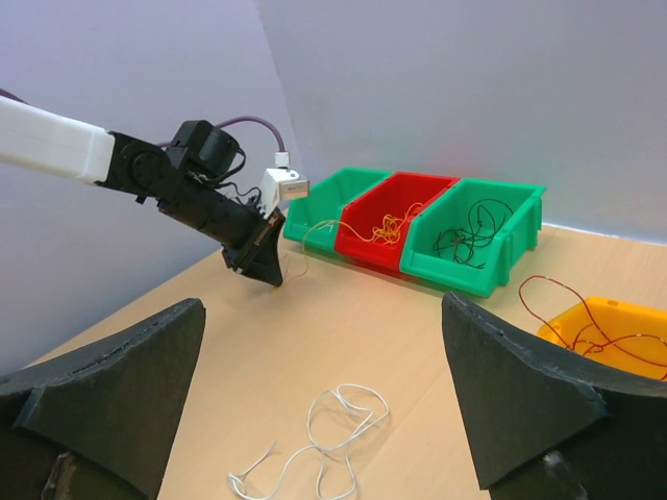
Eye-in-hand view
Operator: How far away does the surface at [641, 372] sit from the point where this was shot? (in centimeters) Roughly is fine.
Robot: The surface at [641, 372] sits about 34 cm away.
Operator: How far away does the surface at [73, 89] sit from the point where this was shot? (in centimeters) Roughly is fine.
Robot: The surface at [73, 89] sits about 61 cm away.
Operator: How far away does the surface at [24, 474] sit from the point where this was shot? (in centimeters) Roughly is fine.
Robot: The surface at [24, 474] sits about 7 cm away.
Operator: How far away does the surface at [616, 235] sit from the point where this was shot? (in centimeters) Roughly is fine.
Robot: The surface at [616, 235] sits about 54 cm away.
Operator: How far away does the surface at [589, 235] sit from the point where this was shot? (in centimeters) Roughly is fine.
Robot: The surface at [589, 235] sits about 55 cm away.
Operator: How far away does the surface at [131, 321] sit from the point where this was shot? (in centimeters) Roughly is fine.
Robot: The surface at [131, 321] sits about 64 cm away.
